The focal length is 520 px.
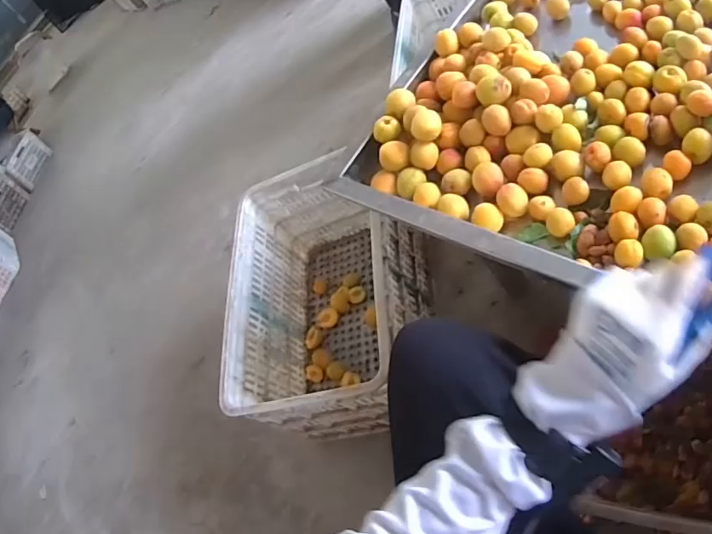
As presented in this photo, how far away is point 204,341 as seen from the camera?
1.431 metres

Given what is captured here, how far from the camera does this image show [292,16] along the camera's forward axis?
2.054 meters

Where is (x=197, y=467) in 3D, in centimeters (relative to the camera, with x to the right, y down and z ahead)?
(-41.5, 50.6, 121.5)

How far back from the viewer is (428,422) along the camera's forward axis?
1.580 feet

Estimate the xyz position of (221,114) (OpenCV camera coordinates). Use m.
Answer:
(-0.545, -0.583, 1.949)

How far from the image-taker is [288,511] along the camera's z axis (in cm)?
101.7

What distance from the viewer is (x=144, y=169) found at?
201.1 centimetres

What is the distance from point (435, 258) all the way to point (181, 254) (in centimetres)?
91.7

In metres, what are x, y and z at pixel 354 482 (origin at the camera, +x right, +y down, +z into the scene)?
(-0.017, 0.427, 0.974)

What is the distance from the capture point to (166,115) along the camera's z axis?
2171 mm

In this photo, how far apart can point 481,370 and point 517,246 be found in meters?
0.166

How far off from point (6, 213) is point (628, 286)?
3.257 m

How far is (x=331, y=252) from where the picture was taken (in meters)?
1.283

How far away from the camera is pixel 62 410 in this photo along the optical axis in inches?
63.68

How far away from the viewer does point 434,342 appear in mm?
497
